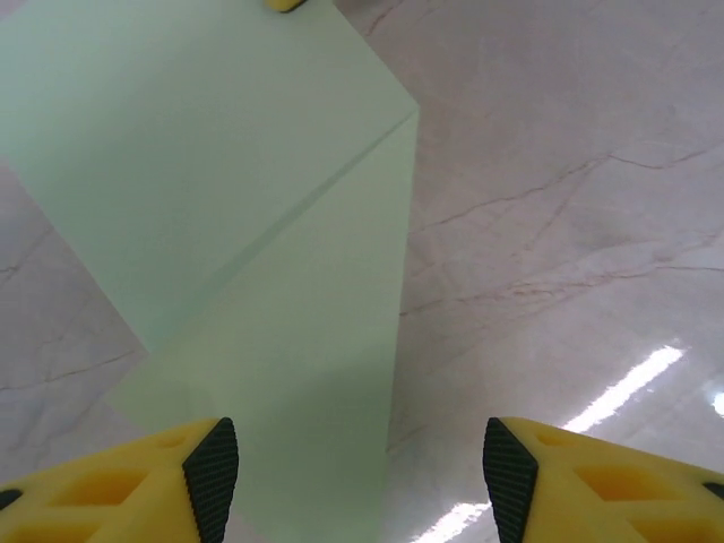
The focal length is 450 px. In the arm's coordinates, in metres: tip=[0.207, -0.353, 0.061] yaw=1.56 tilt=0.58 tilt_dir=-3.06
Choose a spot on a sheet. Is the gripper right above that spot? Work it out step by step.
Sheet: pixel (226, 204)
Where the gripper would land: (367, 405)
Error right in the picture ≈ -0.044 m
Error up in the picture ≈ 0.063 m
Picture right, in the arm's axes = (cos(yaw), sin(yaw)) = (cos(1.56), sin(1.56)) = (0.011, 1.000)
Picture up, in the arm's axes = (-sin(yaw), cos(yaw)) = (-1.000, 0.011)
Move = error right · picture right + error up · picture up = -0.044 · (0.011, 1.000) + 0.063 · (-1.000, 0.011) = (-0.063, -0.043) m
Target = tip + move = (0.207, -0.353) + (-0.063, -0.043) = (0.144, -0.396) m
Distance to move = √((-0.063)² + (-0.043)²) = 0.076 m
Lined up (within 0.02 m)? 0.076 ≥ 0.02, so no
